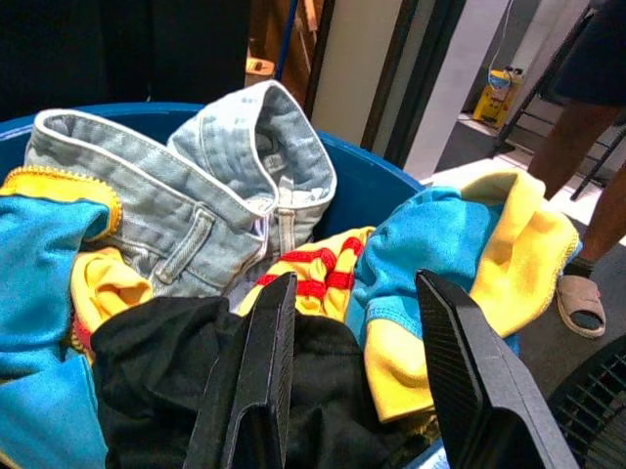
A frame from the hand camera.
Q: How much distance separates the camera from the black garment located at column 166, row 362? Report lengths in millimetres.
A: approx. 152 mm
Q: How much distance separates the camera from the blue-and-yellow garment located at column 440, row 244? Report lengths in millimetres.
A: approx. 225 mm
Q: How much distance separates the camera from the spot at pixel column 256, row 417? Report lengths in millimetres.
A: approx. 68 mm
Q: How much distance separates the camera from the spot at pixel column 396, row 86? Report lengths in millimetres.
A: approx. 1039 mm
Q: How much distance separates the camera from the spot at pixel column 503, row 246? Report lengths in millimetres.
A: approx. 199 mm
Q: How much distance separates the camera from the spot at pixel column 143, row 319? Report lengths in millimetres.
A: approx. 168 mm
